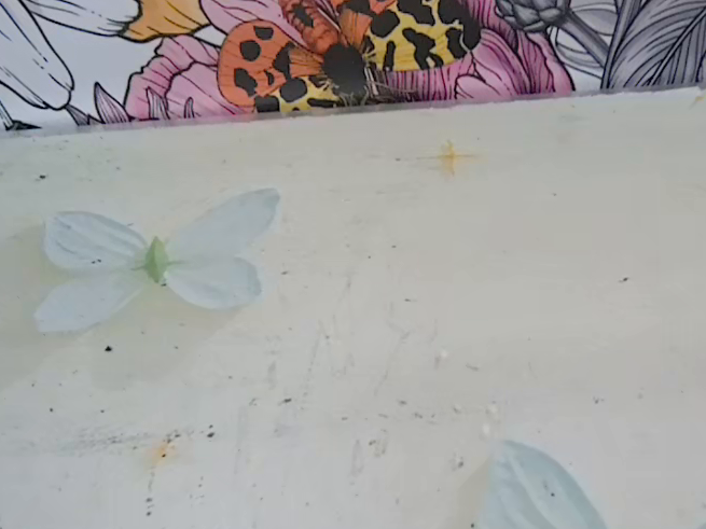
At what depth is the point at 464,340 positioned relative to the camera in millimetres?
271

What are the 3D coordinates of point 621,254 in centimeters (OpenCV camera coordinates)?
(11.4, -0.3, 29.2)

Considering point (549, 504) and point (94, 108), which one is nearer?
point (549, 504)

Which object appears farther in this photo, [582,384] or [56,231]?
[56,231]

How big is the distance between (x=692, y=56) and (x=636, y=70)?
0.035 meters

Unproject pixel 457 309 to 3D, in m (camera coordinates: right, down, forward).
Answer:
(0.043, 0.018, 0.284)

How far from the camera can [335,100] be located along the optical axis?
0.455 meters

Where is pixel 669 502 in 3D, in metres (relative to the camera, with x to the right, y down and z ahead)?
(0.099, 0.070, 0.206)

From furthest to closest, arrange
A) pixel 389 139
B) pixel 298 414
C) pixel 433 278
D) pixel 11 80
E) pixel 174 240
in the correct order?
pixel 11 80, pixel 389 139, pixel 174 240, pixel 433 278, pixel 298 414

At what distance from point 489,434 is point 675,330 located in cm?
8.5

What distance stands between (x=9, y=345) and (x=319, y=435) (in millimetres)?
133

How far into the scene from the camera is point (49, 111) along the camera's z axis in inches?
18.62

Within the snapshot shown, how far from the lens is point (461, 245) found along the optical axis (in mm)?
312

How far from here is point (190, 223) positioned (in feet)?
1.157

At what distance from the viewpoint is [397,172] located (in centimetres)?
35.9

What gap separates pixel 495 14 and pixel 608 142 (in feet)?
0.359

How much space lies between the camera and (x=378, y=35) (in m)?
0.431

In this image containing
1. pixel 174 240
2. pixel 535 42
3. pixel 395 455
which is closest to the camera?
pixel 395 455

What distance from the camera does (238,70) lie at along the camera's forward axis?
45.0 cm

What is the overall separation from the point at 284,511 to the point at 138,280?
0.433ft

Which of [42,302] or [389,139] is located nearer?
[42,302]

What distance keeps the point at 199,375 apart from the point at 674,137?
249 mm

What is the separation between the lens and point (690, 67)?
0.422 m
